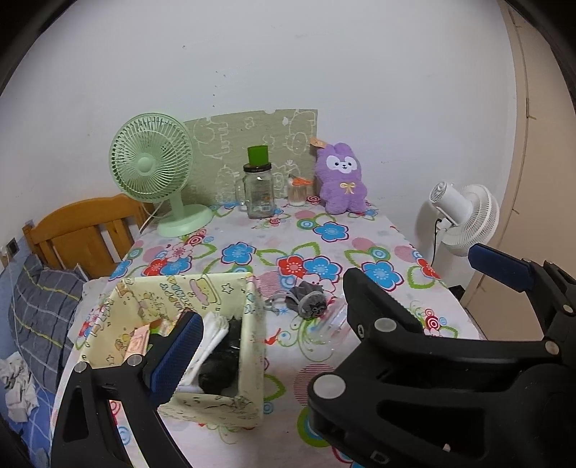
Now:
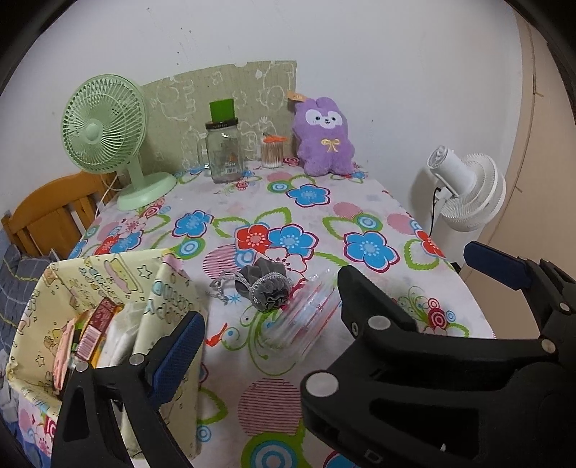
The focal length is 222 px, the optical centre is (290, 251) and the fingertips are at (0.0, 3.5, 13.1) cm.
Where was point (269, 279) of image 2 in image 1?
[313, 295]
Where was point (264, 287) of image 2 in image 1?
[310, 300]
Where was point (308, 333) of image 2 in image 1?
[341, 332]
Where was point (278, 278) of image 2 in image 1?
[320, 294]
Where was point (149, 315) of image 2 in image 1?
[250, 314]
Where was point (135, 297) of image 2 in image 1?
[212, 308]
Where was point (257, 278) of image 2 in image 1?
[304, 295]
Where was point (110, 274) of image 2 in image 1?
[193, 290]
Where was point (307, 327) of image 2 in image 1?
[340, 328]
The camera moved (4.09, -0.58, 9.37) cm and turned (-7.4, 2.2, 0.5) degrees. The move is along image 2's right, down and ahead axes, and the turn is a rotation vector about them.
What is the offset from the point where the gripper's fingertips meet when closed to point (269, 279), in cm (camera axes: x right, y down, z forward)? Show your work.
Same point in image 1: (313, 295)
Lens distortion: small
Corrected for the turn = (313, 295) rotated by (7.4, -2.2, -0.5) degrees = (304, 266)
Parallax in x = 304 - 269 = 35 px
Pixels from centre = 304 - 290 = 14 px
Depth = (focal length * move right - pixels from centre * move ahead) / parallax = (222 * 4.09 - 14 * 9.37) / 35 = (907.98 - 131.18) / 35 = 776.8 / 35 = 22.2 cm
Right of the camera = (x - centre x) * depth / focal length = (269 - 290) * 22.2 / 222 = -2.1 cm
Down from the camera = (y - centre y) * depth / focal length = (279 - 251) * 22.2 / 222 = 2.8 cm
From the fingertips = (right, down, depth) - fingertips = (-2.1, 2.8, 22.2) - (0.0, 3.5, 13.1) = (-2.1, -0.7, 9.1) cm
If I closed now, would that point be between the fingertips? no
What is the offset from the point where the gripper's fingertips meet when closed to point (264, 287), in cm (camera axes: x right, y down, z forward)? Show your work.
Same point in image 1: (310, 300)
Lens distortion: small
Corrected for the turn = (310, 300) rotated by (7.4, -2.2, -0.5) degrees = (301, 270)
Parallax in x = 301 - 264 = 37 px
Pixels from centre = 301 - 290 = 11 px
Depth = (focal length * move right - pixels from centre * move ahead) / parallax = (222 * 4.09 - 11 * 9.37) / 37 = (907.98 - 103.07) / 37 = 804.91 / 37 = 21.8 cm
Right of the camera = (x - centre x) * depth / focal length = (264 - 290) * 21.8 / 222 = -2.6 cm
Down from the camera = (y - centre y) * depth / focal length = (287 - 251) * 21.8 / 222 = 3.5 cm
From the fingertips = (right, down, depth) - fingertips = (-2.6, 3.5, 21.8) - (0.0, 3.5, 13.1) = (-2.6, 0.0, 8.7) cm
If I closed now, would that point be between the fingertips? no
